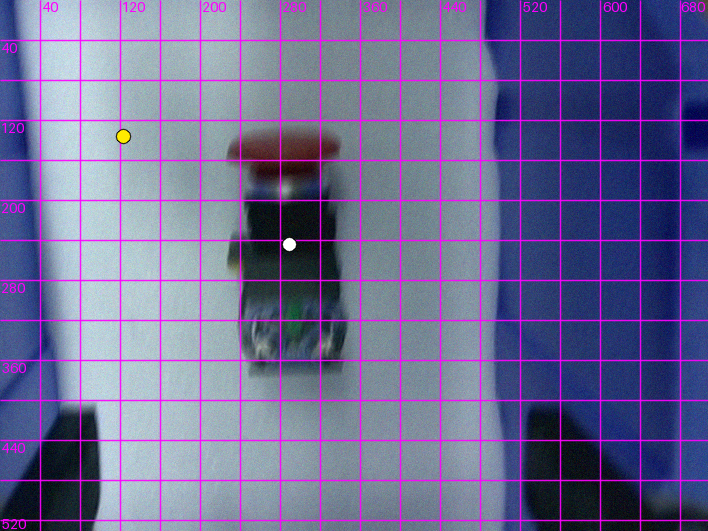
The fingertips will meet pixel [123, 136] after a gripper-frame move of 6.4 cm left, 5.9 cm up and 10.3 cm forward.
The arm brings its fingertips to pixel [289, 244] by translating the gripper 0.4 cm left, 2.5 cm up and 7.7 cm forward.
